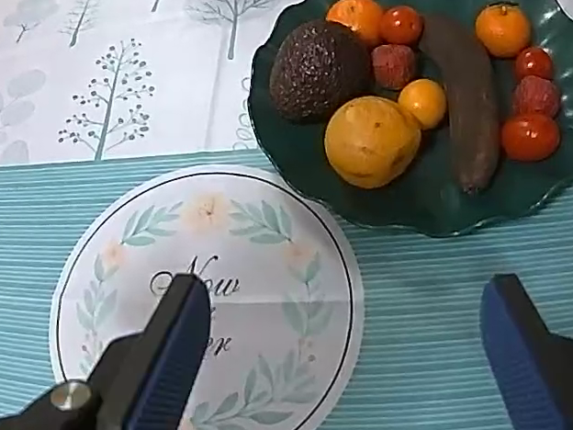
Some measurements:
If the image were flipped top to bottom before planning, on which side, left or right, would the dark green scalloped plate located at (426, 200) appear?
right
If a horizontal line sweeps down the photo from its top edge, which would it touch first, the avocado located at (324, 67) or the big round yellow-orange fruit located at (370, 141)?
the avocado
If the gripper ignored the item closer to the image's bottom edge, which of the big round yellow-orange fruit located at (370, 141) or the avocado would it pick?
the avocado
